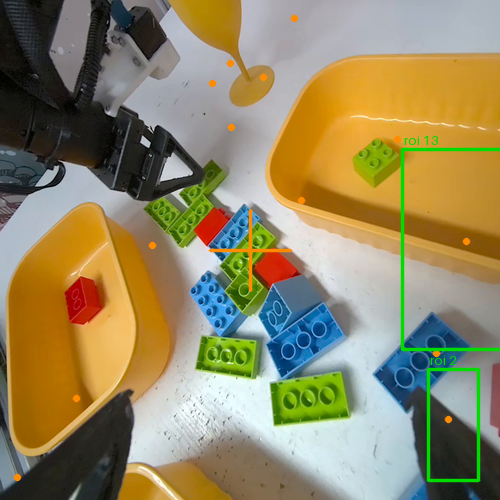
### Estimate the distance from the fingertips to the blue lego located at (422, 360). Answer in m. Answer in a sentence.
From the end effector fingertips to the blue lego located at (422, 360) it is 0.161 meters.

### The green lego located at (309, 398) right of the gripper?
yes

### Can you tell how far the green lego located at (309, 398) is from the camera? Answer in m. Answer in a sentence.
The depth of the green lego located at (309, 398) is 0.236 meters.

